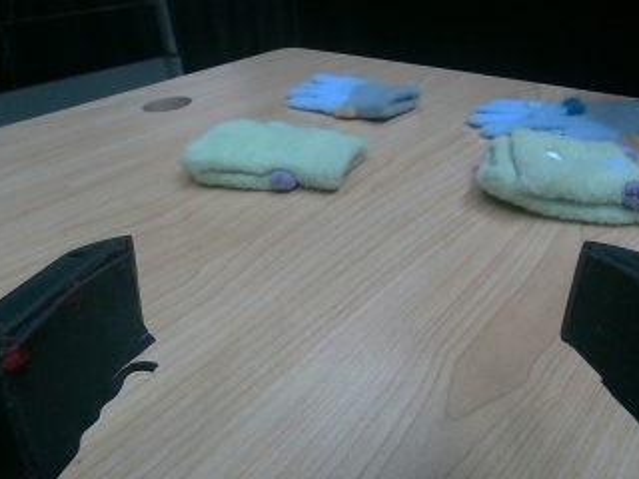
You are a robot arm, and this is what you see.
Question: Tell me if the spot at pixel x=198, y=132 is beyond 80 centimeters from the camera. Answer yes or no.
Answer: No.

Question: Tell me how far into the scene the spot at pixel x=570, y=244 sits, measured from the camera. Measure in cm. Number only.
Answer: 21.3

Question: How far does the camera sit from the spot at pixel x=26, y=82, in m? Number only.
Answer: 1.330

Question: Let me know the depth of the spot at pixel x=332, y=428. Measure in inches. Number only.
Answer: 5.5

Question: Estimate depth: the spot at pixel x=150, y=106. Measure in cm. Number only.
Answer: 43.6

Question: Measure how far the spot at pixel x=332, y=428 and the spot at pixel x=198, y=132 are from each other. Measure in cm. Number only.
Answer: 29.1

